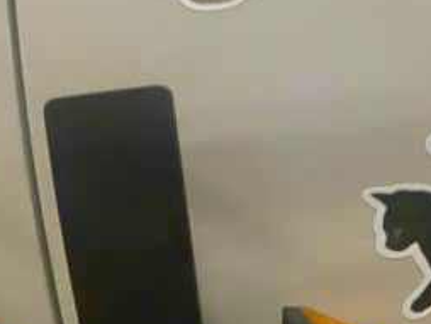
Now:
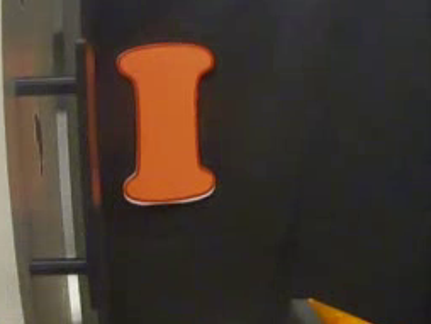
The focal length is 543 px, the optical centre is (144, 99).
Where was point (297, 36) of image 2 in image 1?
out of view
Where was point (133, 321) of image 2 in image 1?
out of view
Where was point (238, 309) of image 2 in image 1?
out of view
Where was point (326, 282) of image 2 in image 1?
out of view
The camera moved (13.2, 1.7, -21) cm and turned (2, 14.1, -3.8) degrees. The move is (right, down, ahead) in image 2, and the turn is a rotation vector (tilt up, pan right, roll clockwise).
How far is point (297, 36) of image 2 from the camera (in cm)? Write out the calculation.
Match in image 1: out of view, so can't triangulate
Estimated depth ~ 94.5 cm
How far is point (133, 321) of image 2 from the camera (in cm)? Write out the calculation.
Match in image 1: out of view, so can't triangulate
Estimated depth ~ 91.2 cm
